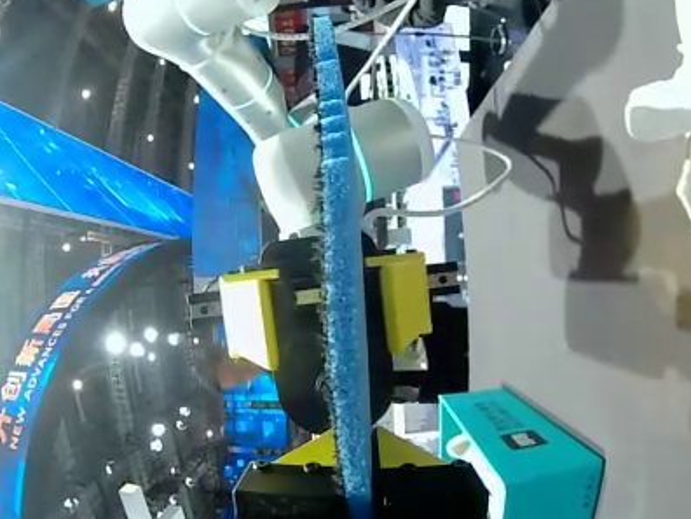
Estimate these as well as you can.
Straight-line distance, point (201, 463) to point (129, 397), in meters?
about 1.987 m
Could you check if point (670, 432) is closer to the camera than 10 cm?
nope
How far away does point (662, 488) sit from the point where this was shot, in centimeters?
about 20.3 cm
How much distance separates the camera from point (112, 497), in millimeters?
about 3643 mm
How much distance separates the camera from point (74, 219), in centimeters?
about 387.1 cm
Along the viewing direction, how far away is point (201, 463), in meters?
about 5.456 m
